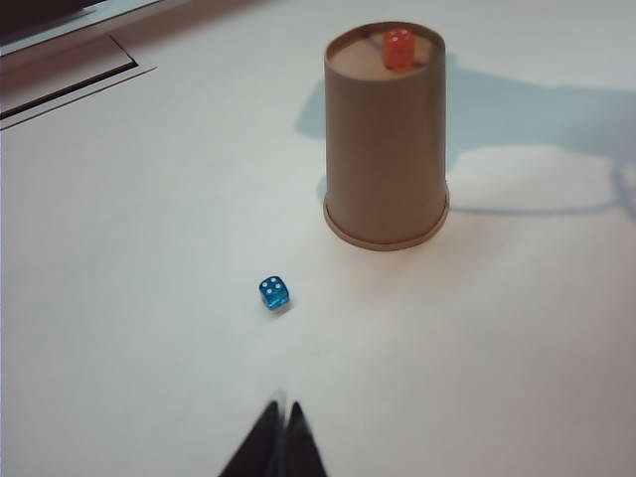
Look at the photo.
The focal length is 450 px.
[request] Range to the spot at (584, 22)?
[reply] 38.8 centimeters
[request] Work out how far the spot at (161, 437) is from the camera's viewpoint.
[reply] 18.9 centimeters
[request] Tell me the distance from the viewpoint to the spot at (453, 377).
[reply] 19.3 centimeters
